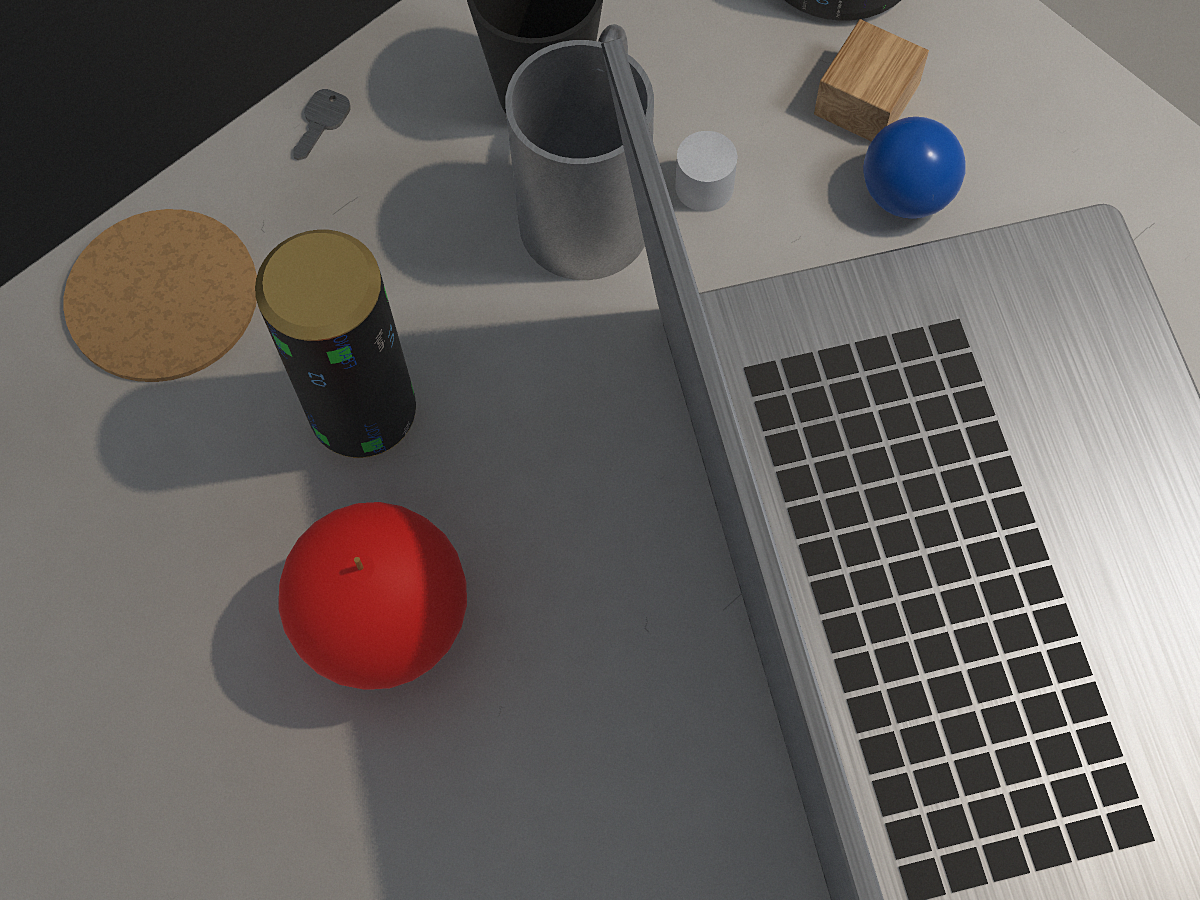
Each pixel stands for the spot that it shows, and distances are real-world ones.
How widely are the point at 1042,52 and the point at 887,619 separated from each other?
0.343 m

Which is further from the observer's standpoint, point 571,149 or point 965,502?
point 571,149

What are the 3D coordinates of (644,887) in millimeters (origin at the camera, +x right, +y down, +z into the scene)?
(20, 192, 708)

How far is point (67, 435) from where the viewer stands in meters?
0.797

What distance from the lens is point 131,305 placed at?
82.0 cm

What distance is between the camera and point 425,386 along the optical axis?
805mm

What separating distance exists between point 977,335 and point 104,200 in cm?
82.5

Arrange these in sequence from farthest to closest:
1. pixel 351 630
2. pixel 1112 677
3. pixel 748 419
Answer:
pixel 748 419 > pixel 1112 677 > pixel 351 630

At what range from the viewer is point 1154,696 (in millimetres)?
726

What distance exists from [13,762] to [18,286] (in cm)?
24.8

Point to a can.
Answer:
(337, 341)

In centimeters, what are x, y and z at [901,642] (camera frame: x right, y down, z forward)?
(13.8, 8.8, 73.7)

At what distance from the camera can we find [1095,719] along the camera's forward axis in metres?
0.722

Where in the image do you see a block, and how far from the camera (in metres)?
[870,80], 0.836 metres

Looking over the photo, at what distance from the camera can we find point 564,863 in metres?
0.712

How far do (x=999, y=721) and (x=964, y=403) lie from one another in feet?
0.514

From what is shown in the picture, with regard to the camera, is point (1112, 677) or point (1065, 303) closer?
point (1112, 677)

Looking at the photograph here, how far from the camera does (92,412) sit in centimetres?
80.2

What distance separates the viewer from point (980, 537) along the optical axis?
2.483 ft
